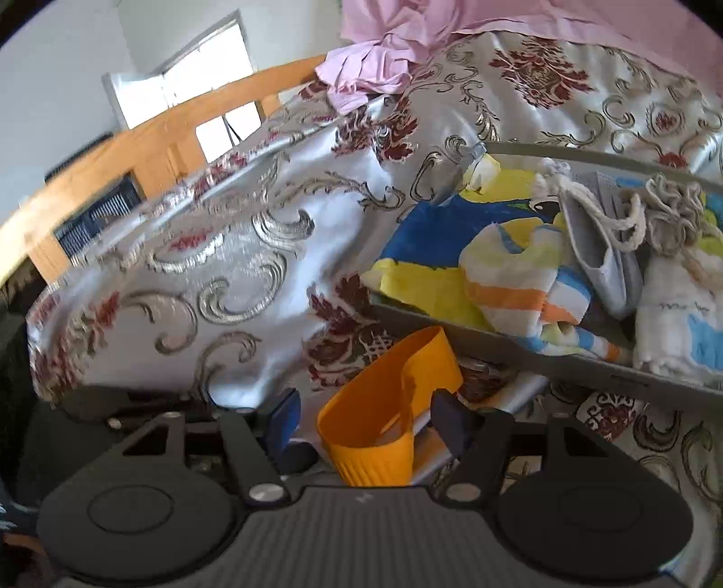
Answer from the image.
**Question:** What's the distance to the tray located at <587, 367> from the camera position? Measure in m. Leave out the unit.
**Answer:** 0.142

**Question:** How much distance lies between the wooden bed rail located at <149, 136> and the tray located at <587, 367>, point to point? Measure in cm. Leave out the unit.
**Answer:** 54.4

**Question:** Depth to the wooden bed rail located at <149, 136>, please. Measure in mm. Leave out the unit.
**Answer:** 351

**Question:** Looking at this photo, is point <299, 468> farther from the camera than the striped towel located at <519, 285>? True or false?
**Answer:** true

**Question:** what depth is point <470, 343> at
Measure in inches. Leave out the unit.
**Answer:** 7.5

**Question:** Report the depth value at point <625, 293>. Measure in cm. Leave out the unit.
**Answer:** 13.5

